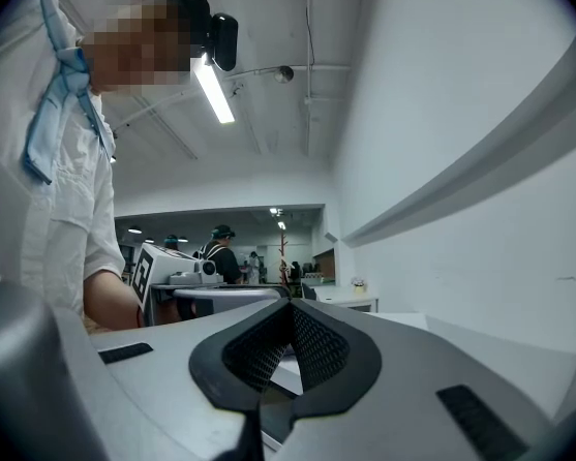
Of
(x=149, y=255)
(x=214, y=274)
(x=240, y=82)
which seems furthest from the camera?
(x=240, y=82)

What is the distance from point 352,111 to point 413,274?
67.84 inches

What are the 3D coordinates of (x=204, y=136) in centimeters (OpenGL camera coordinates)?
(-156.0, 171.5, -241.7)

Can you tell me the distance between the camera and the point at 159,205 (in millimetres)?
2727

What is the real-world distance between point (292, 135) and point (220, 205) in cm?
177.2

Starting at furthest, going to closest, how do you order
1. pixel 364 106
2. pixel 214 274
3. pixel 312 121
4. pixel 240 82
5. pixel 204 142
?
1. pixel 204 142
2. pixel 312 121
3. pixel 240 82
4. pixel 364 106
5. pixel 214 274

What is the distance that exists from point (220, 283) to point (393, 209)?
1.19 meters

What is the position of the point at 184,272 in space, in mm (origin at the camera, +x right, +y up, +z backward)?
(-124, -51, -166)

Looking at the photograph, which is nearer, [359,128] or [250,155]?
[359,128]

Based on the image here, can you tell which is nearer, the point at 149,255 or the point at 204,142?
the point at 149,255

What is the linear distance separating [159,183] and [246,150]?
6.883 feet

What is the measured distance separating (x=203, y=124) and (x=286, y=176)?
1728 millimetres

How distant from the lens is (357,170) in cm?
151.4

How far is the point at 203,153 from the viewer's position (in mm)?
2861

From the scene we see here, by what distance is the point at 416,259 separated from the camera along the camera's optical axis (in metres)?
0.88

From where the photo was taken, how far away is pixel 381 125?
0.94 m

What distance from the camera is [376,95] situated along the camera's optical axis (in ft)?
2.86

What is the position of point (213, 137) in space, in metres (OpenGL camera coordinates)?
(-1.394, 1.706, -2.477)

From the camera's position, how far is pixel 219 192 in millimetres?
2697

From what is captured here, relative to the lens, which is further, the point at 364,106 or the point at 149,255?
the point at 364,106

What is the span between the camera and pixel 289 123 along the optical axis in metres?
2.21

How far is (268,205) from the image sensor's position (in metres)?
2.60

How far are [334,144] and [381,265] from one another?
1997 millimetres
